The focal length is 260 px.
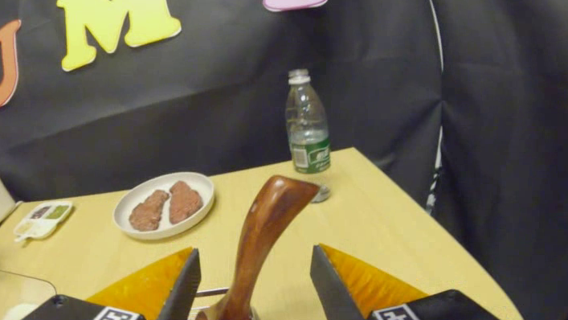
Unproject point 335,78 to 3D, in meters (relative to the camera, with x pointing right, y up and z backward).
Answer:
(0.136, 0.232, -0.621)

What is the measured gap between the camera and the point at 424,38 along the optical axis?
600 millimetres

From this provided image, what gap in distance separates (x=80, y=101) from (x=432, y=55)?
100.0 centimetres

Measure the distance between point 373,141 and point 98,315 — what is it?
74.0 centimetres

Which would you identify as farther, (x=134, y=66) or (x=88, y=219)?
(x=134, y=66)

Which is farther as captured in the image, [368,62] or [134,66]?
[368,62]

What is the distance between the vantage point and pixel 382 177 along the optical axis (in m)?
0.45

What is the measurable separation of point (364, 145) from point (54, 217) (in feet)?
2.70

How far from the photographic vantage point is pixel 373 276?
0.361ft

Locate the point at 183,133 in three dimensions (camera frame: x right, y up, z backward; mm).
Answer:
(-242, 74, -590)

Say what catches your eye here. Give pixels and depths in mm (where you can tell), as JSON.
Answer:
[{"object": "small sauce tray", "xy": [43, 218], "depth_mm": 379}, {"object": "water bottle", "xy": [308, 130]}, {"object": "wooden spoon", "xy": [249, 274], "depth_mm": 129}, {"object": "bench", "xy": [394, 234], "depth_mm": 308}]

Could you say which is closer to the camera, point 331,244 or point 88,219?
point 331,244

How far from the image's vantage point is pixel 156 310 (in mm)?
75

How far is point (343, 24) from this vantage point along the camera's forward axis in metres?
0.57

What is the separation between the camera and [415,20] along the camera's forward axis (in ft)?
1.88

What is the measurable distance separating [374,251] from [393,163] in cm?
53.3

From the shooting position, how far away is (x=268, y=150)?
0.66 meters

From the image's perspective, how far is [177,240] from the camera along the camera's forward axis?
1.155 ft
